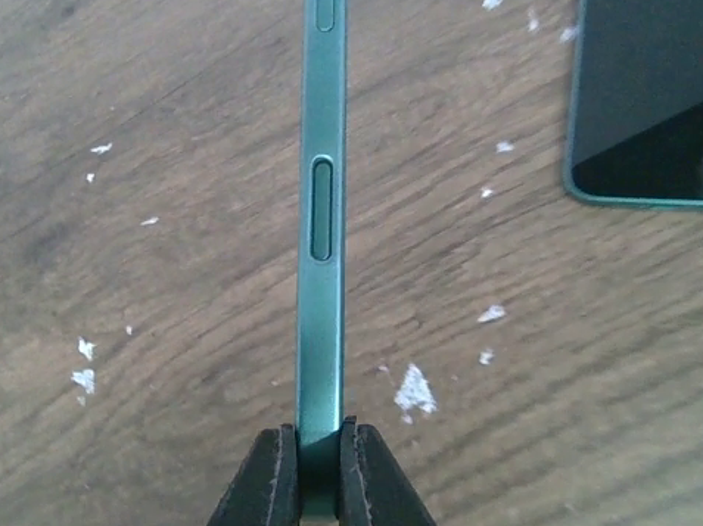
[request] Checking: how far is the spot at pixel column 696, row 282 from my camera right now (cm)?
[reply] 21.2cm.
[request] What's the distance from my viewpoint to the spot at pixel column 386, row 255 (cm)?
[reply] 25.3cm or so.
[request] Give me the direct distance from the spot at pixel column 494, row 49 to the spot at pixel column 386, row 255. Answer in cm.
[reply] Looks like 11.3cm.
